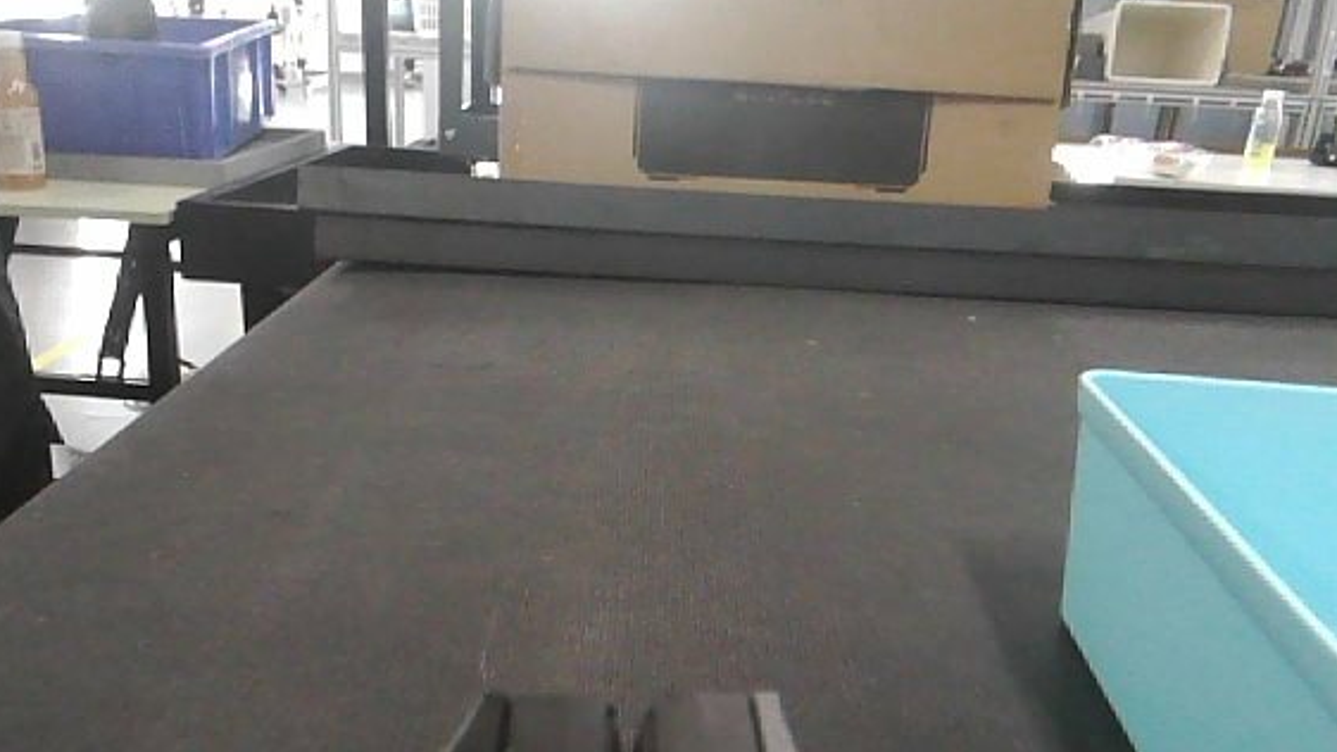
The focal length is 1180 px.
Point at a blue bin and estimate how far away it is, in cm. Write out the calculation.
Location: (186, 94)
Endpoints: (110, 152), (111, 40)
Size in pixels = √((111 - 110)² + (152 - 40)²) = 112 px
True size ≈ 13.4 cm
Depth = focal length · true size / size in pixels = 1180 · 13.4 / 112 = 141.2 cm
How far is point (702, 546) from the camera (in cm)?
52.5
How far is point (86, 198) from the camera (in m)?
1.39
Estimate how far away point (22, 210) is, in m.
1.36
